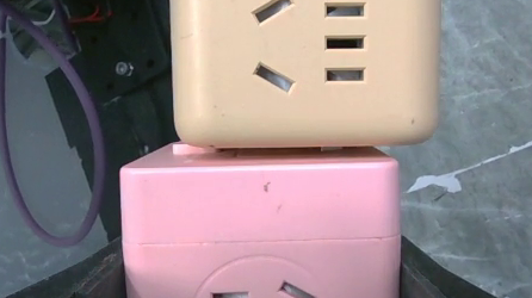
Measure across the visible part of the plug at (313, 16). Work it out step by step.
True span ~ 5.4 cm
Endpoints: (172, 16), (440, 16)
Span in pixels = 440 - 172 = 268 px
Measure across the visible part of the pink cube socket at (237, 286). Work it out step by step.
True span ~ 5.6 cm
Endpoints: (128, 286), (397, 286)
Span in pixels = 397 - 128 = 269 px
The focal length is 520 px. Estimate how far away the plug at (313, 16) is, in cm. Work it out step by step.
Distance = focal length * true span / span in pixels = 520 * 5.4 / 268 = 10.5 cm
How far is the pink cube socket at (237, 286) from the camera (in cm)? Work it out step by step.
Distance = focal length * true span / span in pixels = 520 * 5.6 / 269 = 10.8 cm
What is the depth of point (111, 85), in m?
0.397
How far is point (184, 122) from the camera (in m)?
0.106
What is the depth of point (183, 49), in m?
0.104
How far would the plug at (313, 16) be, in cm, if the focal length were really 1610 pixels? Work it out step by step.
Distance = focal length * true span / span in pixels = 1610 * 5.4 / 268 = 32.4 cm
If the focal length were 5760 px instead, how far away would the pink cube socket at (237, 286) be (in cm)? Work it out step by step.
Distance = focal length * true span / span in pixels = 5760 * 5.6 / 269 = 119.9 cm
